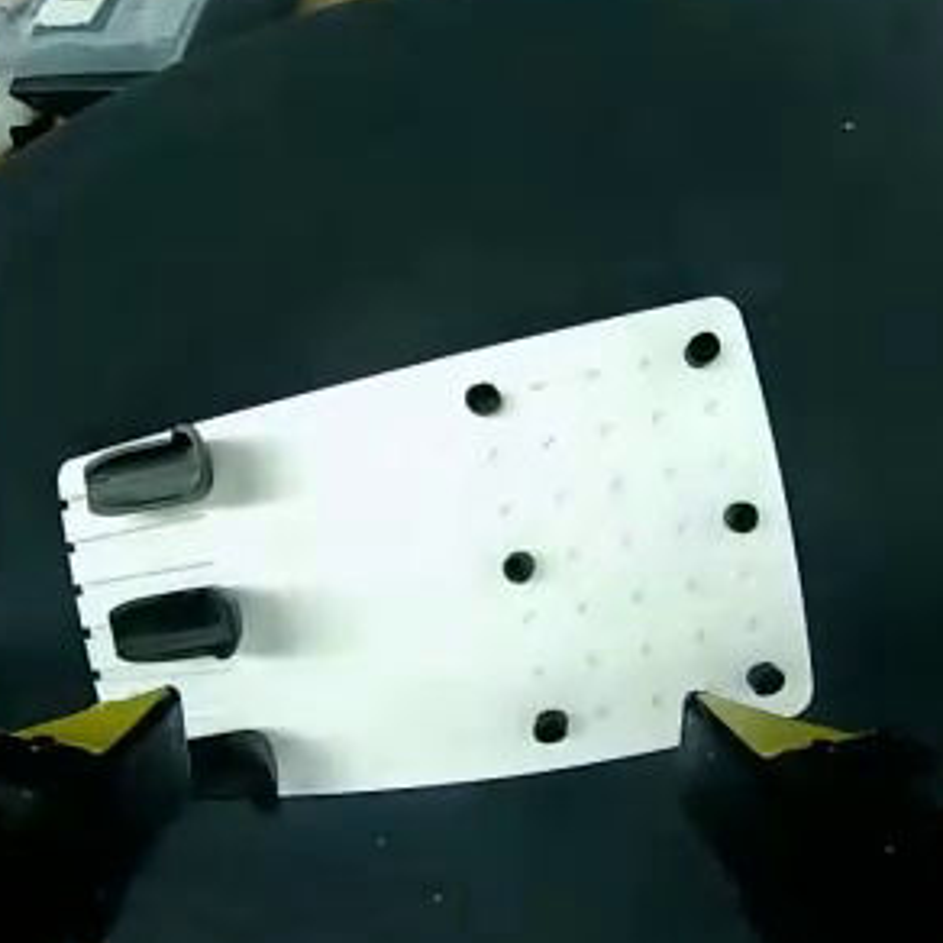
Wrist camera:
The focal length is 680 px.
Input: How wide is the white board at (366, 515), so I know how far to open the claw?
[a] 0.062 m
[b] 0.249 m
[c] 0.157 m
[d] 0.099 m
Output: [c]
